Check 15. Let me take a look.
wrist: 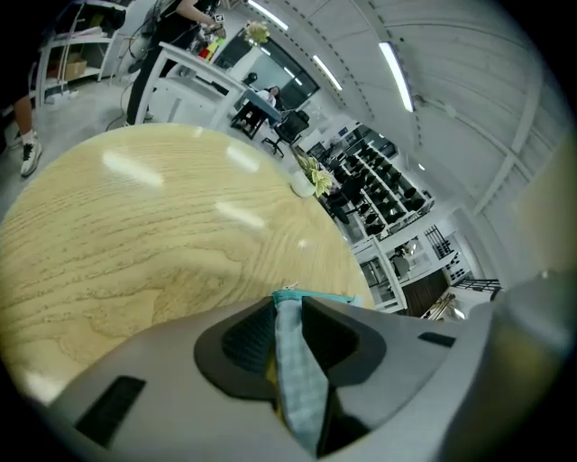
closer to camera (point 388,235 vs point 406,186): point 406,186
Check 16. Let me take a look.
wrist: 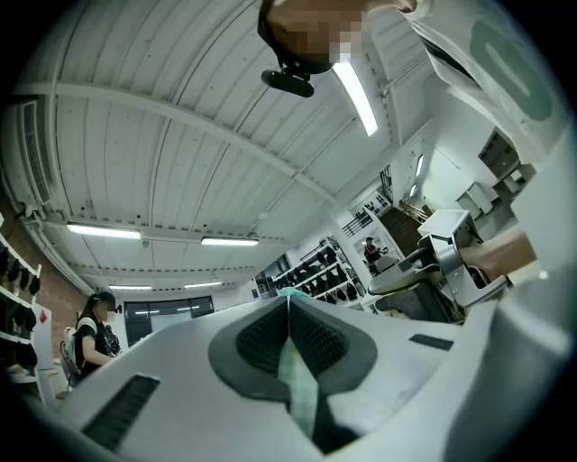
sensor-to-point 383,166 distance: 259 centimetres
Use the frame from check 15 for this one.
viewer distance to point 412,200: 188 centimetres
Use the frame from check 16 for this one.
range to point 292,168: 196 centimetres
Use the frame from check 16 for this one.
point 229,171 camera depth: 176 centimetres
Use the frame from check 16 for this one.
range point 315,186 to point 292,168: 75 centimetres
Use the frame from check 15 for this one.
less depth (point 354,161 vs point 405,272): point 405,272
